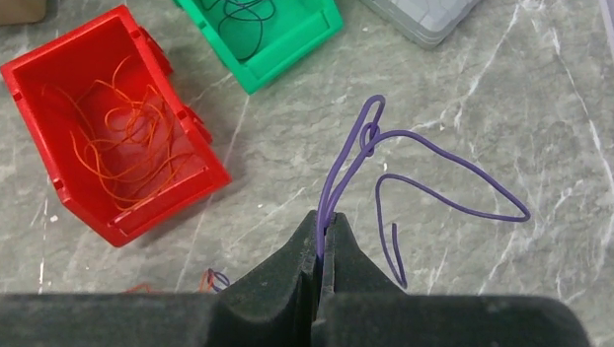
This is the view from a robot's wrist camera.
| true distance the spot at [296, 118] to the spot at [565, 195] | 0.281 metres |
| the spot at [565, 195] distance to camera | 0.407 metres |
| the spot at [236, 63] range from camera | 0.398 metres |
